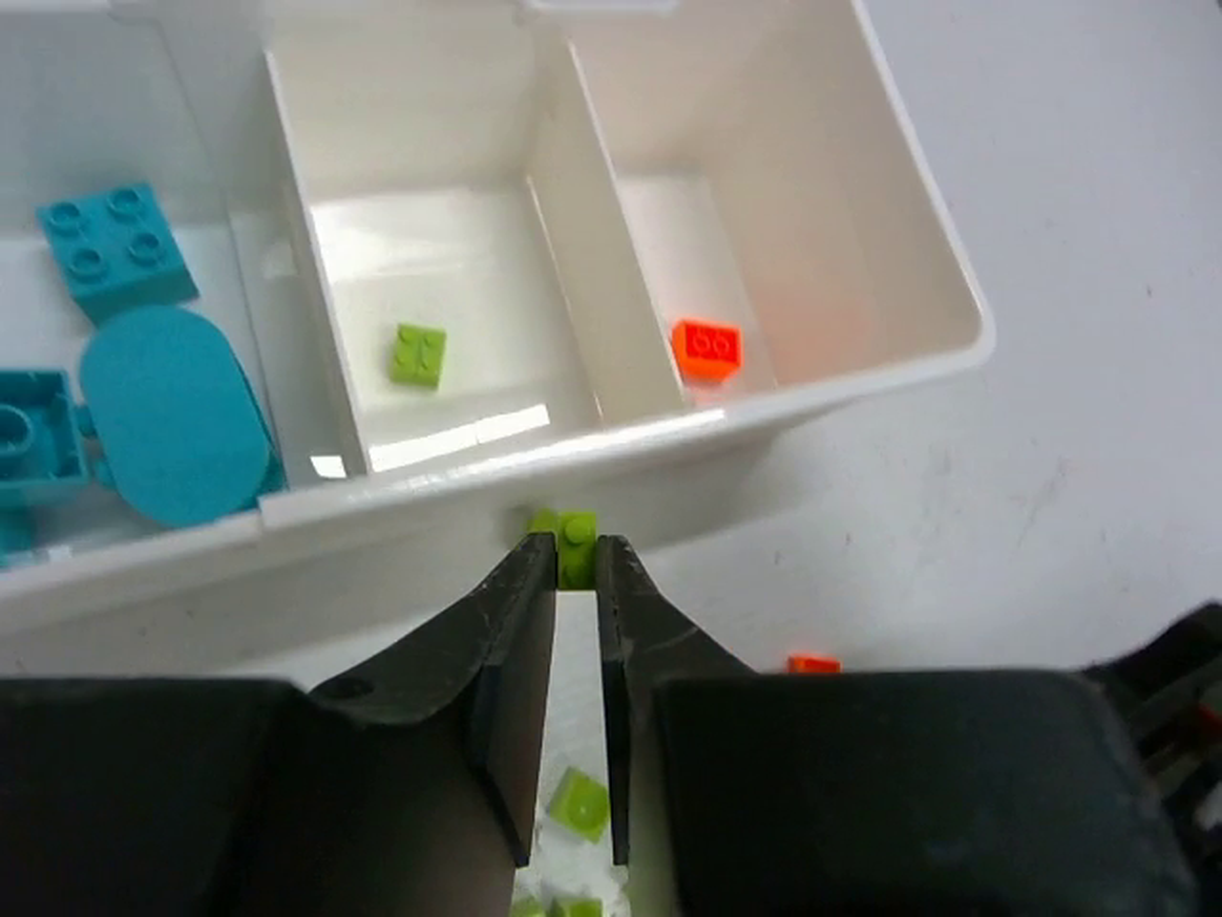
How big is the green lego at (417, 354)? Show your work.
Real size ≈ 1.9 cm
Endpoints: (413, 385), (422, 326)
Size in pixels = √((422 - 413)² + (385 - 326)²) = 60 px
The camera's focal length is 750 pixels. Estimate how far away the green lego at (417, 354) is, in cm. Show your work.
Depth = focal length × real size / size in pixels = 750 × 1.9 / 60 = 23.8 cm
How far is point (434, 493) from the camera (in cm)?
15.6
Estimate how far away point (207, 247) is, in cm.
24.4
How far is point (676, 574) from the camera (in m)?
0.27
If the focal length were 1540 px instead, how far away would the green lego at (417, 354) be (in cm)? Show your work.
Depth = focal length × real size / size in pixels = 1540 × 1.9 / 60 = 48.8 cm
